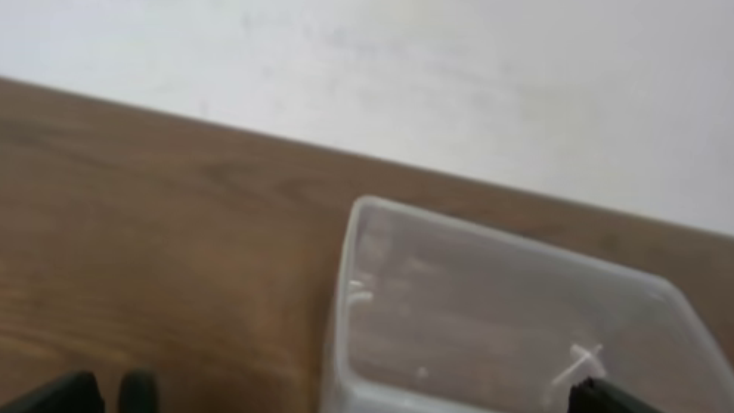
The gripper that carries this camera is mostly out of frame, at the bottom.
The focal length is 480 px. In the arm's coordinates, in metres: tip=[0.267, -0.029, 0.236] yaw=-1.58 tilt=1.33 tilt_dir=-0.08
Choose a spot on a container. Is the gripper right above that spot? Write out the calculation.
Container: pixel (483, 314)
Where the gripper would land: below the picture
Gap right in the picture ~ 0.223 m
Gap up in the picture ~ 0.261 m
Picture right, in the arm's axes = (cos(yaw), sin(yaw)) = (cos(-1.58), sin(-1.58)) = (-0.009, -1.000)
Picture up, in the arm's axes = (-sin(yaw), cos(yaw)) = (1.000, -0.009)
Move = gap right * picture right + gap up * picture up = 0.223 * (-0.009, -1.000) + 0.261 * (1.000, -0.009) = (0.259, -0.225) m
New position = tip + move = (0.267, -0.029) + (0.259, -0.225) = (0.526, -0.254) m
Distance to move = sqrt(0.259**2 + (-0.225)**2) = 0.343 m
Lined up (within 0.02 m)? 0.343 >= 0.02, so no
